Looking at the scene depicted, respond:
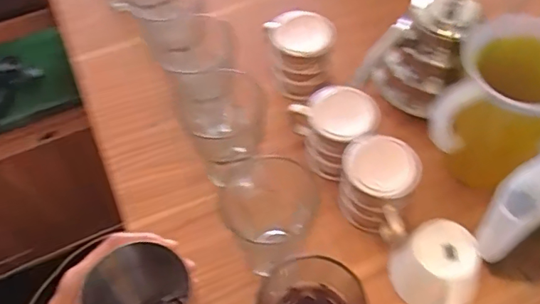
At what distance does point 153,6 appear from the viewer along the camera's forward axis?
68.5 cm

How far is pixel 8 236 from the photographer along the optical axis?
1.454 meters

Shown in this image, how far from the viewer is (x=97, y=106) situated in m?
0.704

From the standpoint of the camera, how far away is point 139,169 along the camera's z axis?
63.2 cm

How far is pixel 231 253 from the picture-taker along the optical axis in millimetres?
557

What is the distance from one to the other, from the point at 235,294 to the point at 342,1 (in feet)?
1.609

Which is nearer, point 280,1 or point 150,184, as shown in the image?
point 150,184

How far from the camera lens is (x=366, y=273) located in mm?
539

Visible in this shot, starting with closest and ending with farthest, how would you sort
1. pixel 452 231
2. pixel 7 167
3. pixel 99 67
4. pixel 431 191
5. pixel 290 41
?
pixel 452 231
pixel 431 191
pixel 290 41
pixel 99 67
pixel 7 167

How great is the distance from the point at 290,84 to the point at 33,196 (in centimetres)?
100.5

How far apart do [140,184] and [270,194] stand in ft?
0.613

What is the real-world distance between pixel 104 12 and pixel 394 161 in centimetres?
52.8

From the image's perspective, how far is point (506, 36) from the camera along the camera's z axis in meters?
0.496

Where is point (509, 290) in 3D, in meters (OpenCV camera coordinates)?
(0.249, 0.145, 0.509)

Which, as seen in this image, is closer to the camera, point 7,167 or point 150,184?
point 150,184

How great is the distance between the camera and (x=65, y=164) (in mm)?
1328

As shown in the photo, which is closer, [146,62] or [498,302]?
[498,302]

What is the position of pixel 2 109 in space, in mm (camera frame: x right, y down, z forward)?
(-687, -109, 1332)

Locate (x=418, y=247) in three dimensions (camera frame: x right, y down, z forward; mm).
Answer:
(148, 95, 491)

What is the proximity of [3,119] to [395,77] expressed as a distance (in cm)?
106.9

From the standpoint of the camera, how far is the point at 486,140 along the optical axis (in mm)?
540

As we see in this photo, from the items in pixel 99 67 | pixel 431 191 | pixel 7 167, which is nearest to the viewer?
pixel 431 191

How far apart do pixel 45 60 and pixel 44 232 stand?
489mm
